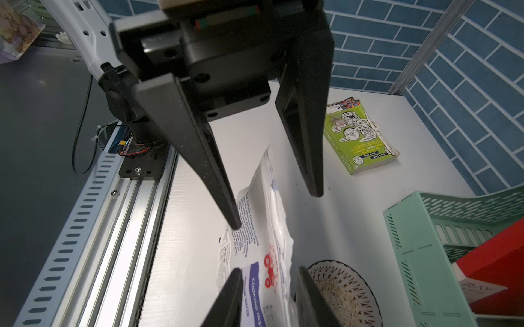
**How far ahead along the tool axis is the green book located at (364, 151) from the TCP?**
Estimated 34.6 cm.

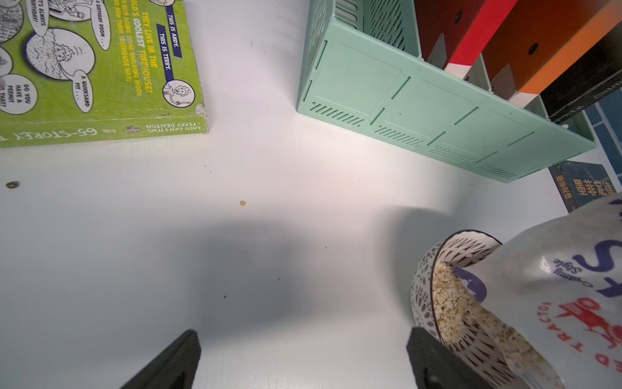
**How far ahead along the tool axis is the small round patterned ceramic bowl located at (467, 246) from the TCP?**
Estimated 10.3 cm.

